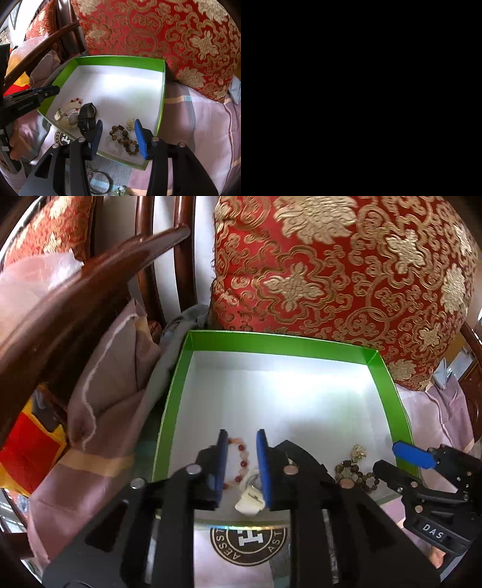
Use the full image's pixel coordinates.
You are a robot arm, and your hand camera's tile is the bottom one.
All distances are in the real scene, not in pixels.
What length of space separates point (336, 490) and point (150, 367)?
0.178 m

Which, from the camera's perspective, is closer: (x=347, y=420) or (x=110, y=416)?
(x=110, y=416)

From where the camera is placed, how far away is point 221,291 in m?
0.216

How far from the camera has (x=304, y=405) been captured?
9.75 inches

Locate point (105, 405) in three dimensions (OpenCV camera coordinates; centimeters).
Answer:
(-10.7, 1.4, 11.7)

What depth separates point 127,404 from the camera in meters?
0.139

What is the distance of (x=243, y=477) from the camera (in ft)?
0.634

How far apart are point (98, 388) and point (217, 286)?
19.3cm

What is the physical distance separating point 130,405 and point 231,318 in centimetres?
16.3

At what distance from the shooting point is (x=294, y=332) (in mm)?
218

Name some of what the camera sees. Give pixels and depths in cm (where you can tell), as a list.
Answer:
- green box (271, 341): 22.7 cm
- red-and-white bead bracelet (239, 461)

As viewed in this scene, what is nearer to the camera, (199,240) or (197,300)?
(199,240)

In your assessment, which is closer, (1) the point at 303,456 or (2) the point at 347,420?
(1) the point at 303,456

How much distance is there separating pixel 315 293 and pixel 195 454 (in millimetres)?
225

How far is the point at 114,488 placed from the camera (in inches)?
4.11

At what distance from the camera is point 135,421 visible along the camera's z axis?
0.131m

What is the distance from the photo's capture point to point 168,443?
161 millimetres

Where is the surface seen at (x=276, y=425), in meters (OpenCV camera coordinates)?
(0.046, 0.048, 0.231)
